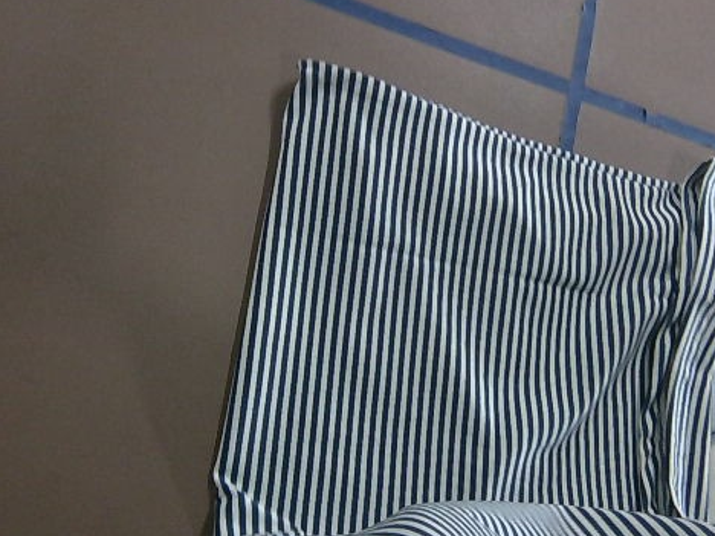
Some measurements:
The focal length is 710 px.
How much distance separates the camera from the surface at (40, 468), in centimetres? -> approx. 33.2 centimetres
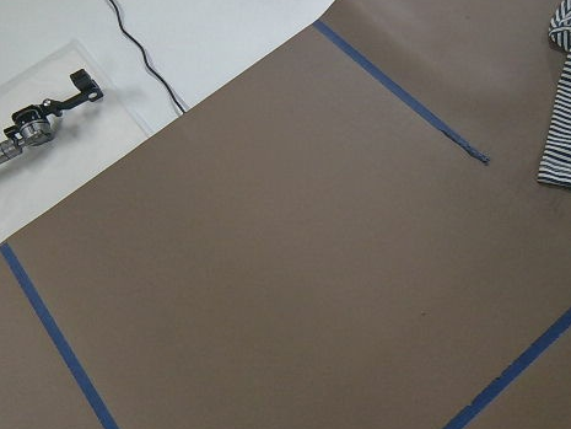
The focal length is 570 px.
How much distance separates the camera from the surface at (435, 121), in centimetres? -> approx. 55.9 centimetres
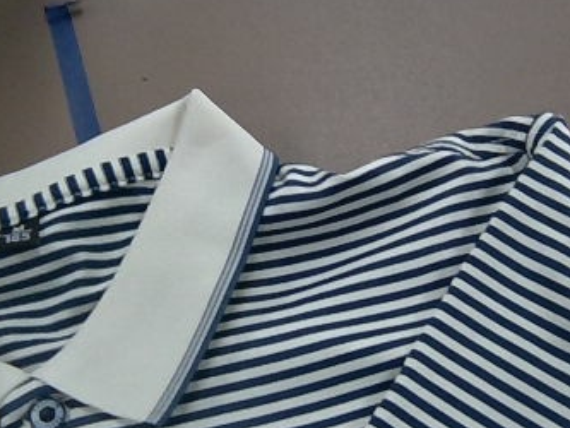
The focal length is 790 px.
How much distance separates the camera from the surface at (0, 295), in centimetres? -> approx. 28.3 centimetres
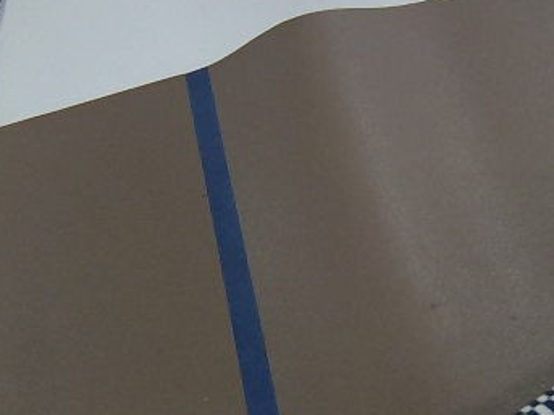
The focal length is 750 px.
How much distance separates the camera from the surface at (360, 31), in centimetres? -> approx. 31.3 centimetres
